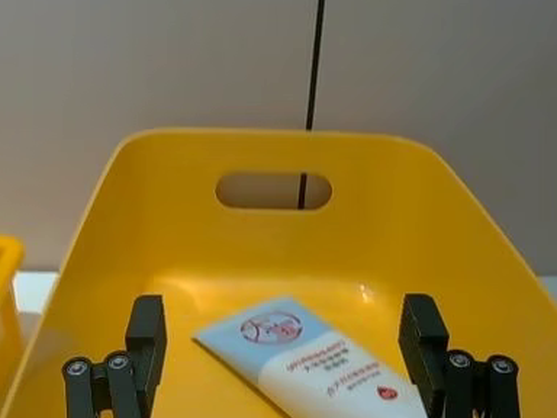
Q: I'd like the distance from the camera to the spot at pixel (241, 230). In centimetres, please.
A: 40.8cm
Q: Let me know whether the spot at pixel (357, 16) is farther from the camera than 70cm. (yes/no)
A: No
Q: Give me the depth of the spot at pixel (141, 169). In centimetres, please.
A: 36.6cm
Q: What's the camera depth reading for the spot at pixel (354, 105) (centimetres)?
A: 37.8cm
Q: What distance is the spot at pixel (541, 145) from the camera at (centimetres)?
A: 40.3cm
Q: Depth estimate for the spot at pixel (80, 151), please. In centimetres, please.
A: 37.7cm
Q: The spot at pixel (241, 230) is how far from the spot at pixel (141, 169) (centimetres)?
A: 8.6cm
